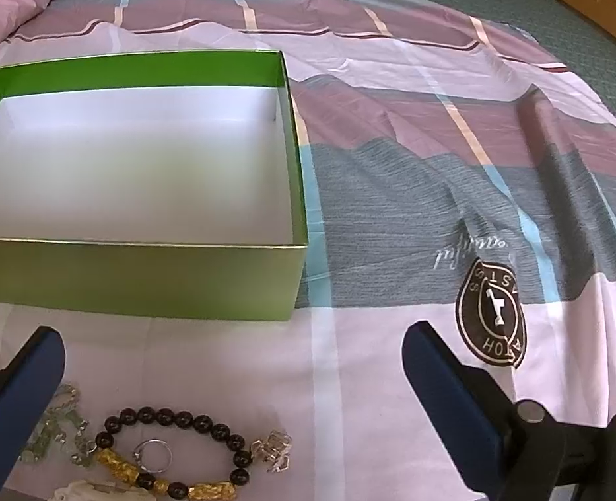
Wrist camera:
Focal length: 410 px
Distance of pixel <531, 175> relative to pixel <346, 455> in cm? Return JSON. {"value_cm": 31.9}
Identify the one closer to the camera: pixel <531, 175> or pixel <203, 392>. Return JSON. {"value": "pixel <203, 392>"}
Please give distance of pixel <6, 231> from pixel <520, 248>. Answer in cm. Return JSON. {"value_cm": 39.8}
From this vantage point, how far off is pixel <6, 231> in cm? Return JSON. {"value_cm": 24.3}
How far does the camera sit from pixel <520, 248> in cm? Return JSON. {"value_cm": 29.5}
Which of pixel <346, 455> and pixel <105, 177> is the camera farther from? Return JSON. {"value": "pixel <105, 177>"}
camera to pixel <85, 61> distance pls
Answer in cm. Return JSON. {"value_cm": 28.3}
Estimate the distance that separates pixel <85, 61> and pixel <203, 392>. Answer in cm. Return JSON. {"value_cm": 28.4}
